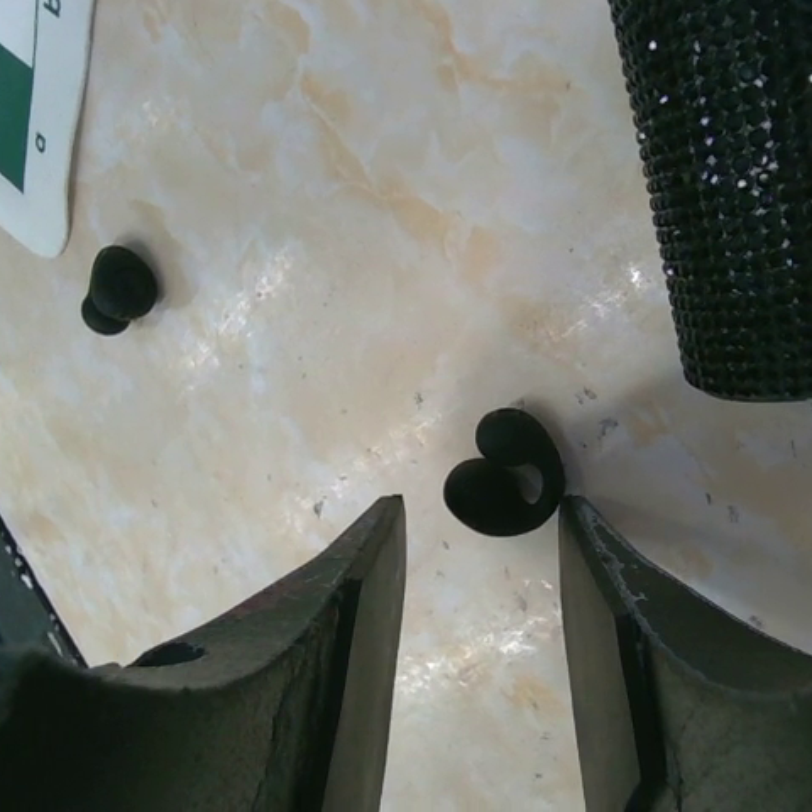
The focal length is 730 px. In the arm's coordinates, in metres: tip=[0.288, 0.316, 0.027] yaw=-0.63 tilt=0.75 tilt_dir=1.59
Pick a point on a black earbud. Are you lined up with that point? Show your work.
Black earbud: pixel (484, 499)
Spot straight below the gripper: (483, 511)
Gap right in the picture ≈ 0.001 m
Gap up in the picture ≈ 0.003 m
Picture right, in the arm's axes = (cos(yaw), sin(yaw)) = (cos(-0.63), sin(-0.63)) = (0.808, -0.589)
Picture up, in the arm's axes = (-sin(yaw), cos(yaw)) = (0.589, 0.808)
Move = gap right × picture right + gap up × picture up = 0.001 × (0.808, -0.589) + 0.003 × (0.589, 0.808) = (0.003, 0.002) m
Target = tip + move = (0.288, 0.316) + (0.003, 0.002) = (0.291, 0.318) m
Distance to move = √(0.003² + 0.002²) = 0.004 m
Lined up (within 0.02 m)? 0.004 < 0.02, so yes
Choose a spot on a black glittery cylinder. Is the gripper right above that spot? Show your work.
Black glittery cylinder: pixel (804, 105)
Spot straight below the gripper: (483, 511)
Gap right in the picture ≈ 0.056 m
Gap up in the picture ≈ 0.072 m
Picture right, in the arm's axes = (cos(yaw), sin(yaw)) = (cos(-0.63), sin(-0.63)) = (0.808, -0.589)
Picture up, in the arm's axes = (-sin(yaw), cos(yaw)) = (0.589, 0.808)
Move = gap right × picture right + gap up × picture up = 0.056 × (0.808, -0.589) + 0.072 × (0.589, 0.808) = (0.088, 0.025) m
Target = tip + move = (0.288, 0.316) + (0.088, 0.025) = (0.376, 0.341) m
Distance to move = √(0.088² + 0.025²) = 0.091 m
Lined up (within 0.02 m)? 0.091 ≥ 0.02, so no
